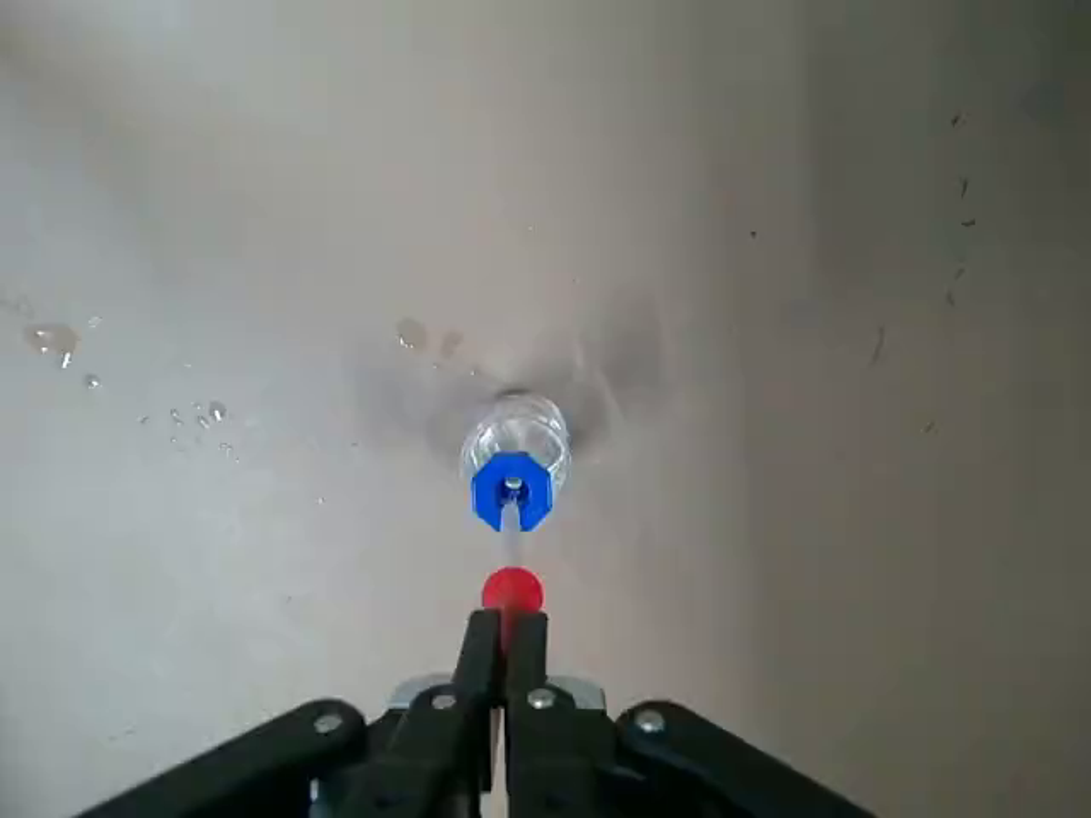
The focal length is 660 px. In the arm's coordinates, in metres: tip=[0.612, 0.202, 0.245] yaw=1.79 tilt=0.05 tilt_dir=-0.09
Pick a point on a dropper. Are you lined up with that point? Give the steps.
Dropper: at (512, 592)
Where the gripper would land: (533, 487)
Gap right in the image ≈ 0.000 m
Gap up in the image ≈ 0.008 m, after correcting for the viewing angle (in raw pixels, the point is below the landing spot)
Image right, in the arm's axes = (cos(yaw), sin(yaw)) = (cos(1.79), sin(1.79)) = (-0.217, 0.976)
Image up, in the arm's axes = (-sin(yaw), cos(yaw)) = (-0.976, -0.217)
Move = gap right × image right + gap up × image up = 0.000 × (-0.217, 0.976) + 0.008 × (-0.976, -0.217) = (-0.008, -0.002) m
New position = tip + move = (0.612, 0.202) + (-0.008, -0.002) = (0.604, 0.200) m
Length of the move = √((-0.008)² + (-0.002)²) = 0.008 m
Lined up (within 0.02 m)? 0.008 < 0.02, so yes
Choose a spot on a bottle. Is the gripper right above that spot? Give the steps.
Bottle: at (513, 460)
Where the gripper would land: (533, 487)
Gap right in the image ≈ -0.009 m
Gap up in the image ≈ 0.011 m
Image right, in the arm's axes = (cos(yaw), sin(yaw)) = (cos(1.79), sin(1.79)) = (-0.217, 0.976)
Image up, in the arm's axes = (-sin(yaw), cos(yaw)) = (-0.976, -0.217)
Move = gap right × image right + gap up × image up = -0.009 × (-0.217, 0.976) + 0.011 × (-0.976, -0.217) = (-0.009, -0.011) m
New position = tip + move = (0.612, 0.202) + (-0.009, -0.011) = (0.603, 0.191) m
Length of the move = √((-0.009)² + (-0.011)²) = 0.014 m
Lined up (within 0.02 m)? 0.014 < 0.02, so yes
